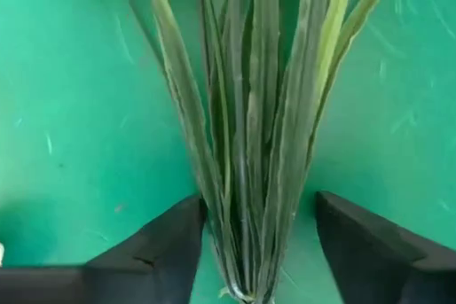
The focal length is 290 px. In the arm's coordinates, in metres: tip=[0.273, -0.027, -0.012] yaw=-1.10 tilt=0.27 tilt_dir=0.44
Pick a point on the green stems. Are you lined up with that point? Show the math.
Green stems: at (250, 159)
Spot straight below the gripper: (255, 206)
Gap right in the image ~ -0.003 m
Gap up in the image ~ 0.020 m
Image right, in the arm's axes = (cos(yaw), sin(yaw)) = (cos(-1.10), sin(-1.10)) = (0.454, -0.891)
Image up, in the arm's axes = (-sin(yaw), cos(yaw)) = (0.891, 0.454)
Move = gap right * image right + gap up * image up = -0.003 * (0.454, -0.891) + 0.020 * (0.891, 0.454) = (0.016, 0.012) m
New position = tip + move = (0.273, -0.027) + (0.016, 0.012) = (0.289, -0.015) m
Distance to move = sqrt(0.016**2 + 0.012**2) = 0.02000 m
Lined up (within 0.02 m)? 0.02000 >= 0.02, so no
